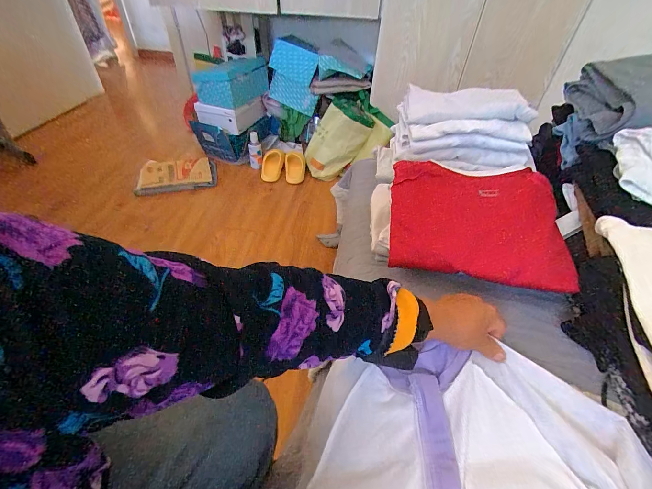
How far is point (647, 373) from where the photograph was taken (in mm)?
320

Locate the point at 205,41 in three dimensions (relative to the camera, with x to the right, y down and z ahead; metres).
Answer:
(-0.871, -1.465, 2.168)

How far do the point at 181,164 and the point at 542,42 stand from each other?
5.614 ft

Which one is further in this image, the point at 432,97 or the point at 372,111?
the point at 372,111

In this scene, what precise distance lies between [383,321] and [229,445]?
22.3 cm

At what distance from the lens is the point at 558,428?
0.344 m

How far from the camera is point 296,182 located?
1523 millimetres

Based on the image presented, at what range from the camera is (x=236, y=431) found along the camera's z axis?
13.42 inches

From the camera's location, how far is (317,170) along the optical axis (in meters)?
1.548

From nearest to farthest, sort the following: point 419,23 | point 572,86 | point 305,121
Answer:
point 572,86 < point 419,23 < point 305,121

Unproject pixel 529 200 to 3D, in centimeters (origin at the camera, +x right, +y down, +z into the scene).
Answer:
(33.2, -7.2, 49.1)

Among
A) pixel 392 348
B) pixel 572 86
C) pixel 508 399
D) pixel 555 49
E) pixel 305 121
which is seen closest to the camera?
pixel 392 348

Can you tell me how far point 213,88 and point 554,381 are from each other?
1.728m

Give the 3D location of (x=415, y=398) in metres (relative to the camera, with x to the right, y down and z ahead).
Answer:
(0.107, 0.184, 0.358)

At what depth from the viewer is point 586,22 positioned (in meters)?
1.098

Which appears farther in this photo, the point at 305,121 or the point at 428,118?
the point at 305,121

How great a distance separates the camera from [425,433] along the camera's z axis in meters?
0.330

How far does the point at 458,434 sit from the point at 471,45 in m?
1.368

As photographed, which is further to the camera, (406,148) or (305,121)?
(305,121)

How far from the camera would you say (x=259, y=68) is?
1.441 metres

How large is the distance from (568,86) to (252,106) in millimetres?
1479

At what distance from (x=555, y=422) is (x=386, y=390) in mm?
194

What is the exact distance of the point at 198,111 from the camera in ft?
5.330
